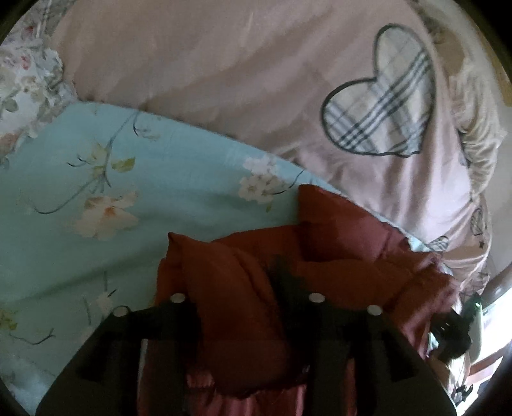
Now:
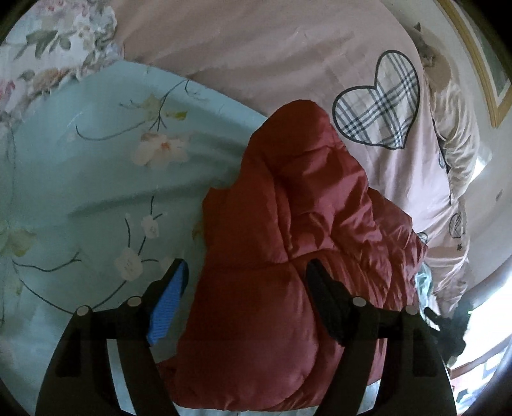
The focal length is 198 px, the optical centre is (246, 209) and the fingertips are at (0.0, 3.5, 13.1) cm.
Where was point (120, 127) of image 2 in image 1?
[69, 192]
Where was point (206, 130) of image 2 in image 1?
[156, 178]
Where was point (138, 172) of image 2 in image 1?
[87, 246]
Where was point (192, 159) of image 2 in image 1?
[141, 221]
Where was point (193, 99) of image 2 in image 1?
[141, 139]
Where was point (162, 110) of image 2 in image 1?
[109, 161]
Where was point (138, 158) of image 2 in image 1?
[85, 230]
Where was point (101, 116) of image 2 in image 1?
[50, 181]
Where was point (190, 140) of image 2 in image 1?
[137, 196]
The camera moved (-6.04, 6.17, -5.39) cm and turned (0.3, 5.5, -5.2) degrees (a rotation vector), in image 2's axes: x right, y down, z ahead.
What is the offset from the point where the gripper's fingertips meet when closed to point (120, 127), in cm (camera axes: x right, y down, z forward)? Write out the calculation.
In image 1: (69, 192)
Lens distortion: too large to triangulate
Depth ~ 18.5 cm
Right of the camera ~ -15.0 cm
Down from the camera ~ -9.8 cm
Offset = (right, down, depth) - fingertips = (-15.0, -9.8, 18.5) - (0.0, 3.5, 13.1) = (-15.0, -13.3, 5.4) cm
If I closed now, would that point be between the fingertips? no
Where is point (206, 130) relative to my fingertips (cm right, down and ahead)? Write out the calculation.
In image 1: (156, 178)
Lens distortion: small
Without the rotation = (156, 178) rotated by (-0.3, -5.5, 5.2) degrees = (135, 168)
Shift in x = 135 - 206 = -71 px
Pixels from centre = 135 - 246 = -111 px
Depth = (focal length * move right - pixels from centre * move ahead) / shift = (198 * (-6.04) - (-111) * (-5.39)) / (-71) = (-1195.92 - 598.29) / (-71) = -1794.21 / (-71) = 25.3 cm
Right of the camera ~ -5.5 cm
Down from the camera ~ -10.9 cm
Offset = (right, down, depth) - fingertips = (-5.5, -10.9, 25.3) - (0.0, 3.5, 13.1) = (-5.5, -14.4, 12.2) cm
If I closed now, would that point be between the fingertips? no
